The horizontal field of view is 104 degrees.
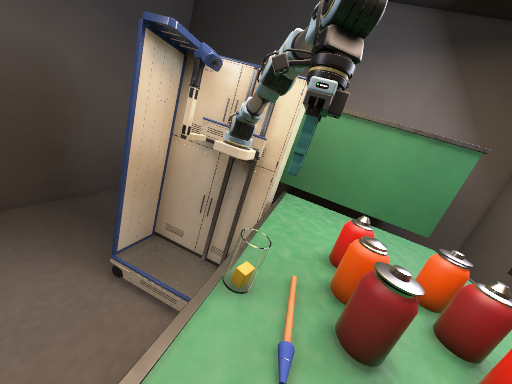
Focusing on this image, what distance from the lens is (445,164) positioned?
1.411 meters

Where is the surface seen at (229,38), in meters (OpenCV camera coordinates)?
(-0.311, -1.803, 2.363)

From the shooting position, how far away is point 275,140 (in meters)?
1.136

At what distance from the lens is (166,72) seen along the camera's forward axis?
1105 millimetres

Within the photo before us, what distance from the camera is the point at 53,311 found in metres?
1.010

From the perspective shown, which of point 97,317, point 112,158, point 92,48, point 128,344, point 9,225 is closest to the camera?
point 128,344

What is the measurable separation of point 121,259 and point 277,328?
1.209m

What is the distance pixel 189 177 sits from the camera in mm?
1351

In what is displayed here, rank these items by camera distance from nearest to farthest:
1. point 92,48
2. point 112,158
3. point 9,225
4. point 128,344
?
1. point 128,344
2. point 9,225
3. point 92,48
4. point 112,158

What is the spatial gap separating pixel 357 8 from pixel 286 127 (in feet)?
2.779

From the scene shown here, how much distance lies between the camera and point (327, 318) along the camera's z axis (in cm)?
47.8

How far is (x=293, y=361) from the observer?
36.0cm

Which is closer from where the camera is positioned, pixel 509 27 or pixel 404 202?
pixel 404 202

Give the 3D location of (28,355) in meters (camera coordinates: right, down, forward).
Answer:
(-0.943, 0.678, 0.834)

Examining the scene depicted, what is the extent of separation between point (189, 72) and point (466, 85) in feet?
7.920

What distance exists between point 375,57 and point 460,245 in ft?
6.914

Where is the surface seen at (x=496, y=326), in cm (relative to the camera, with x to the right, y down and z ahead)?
(53.5, 29.9, 44.8)

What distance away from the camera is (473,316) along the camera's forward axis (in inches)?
18.54

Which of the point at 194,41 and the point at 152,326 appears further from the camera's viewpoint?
the point at 152,326

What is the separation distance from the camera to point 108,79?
185.8 centimetres

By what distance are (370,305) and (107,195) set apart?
2.574 metres

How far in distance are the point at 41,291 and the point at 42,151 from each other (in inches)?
45.36

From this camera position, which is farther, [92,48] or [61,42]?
[92,48]
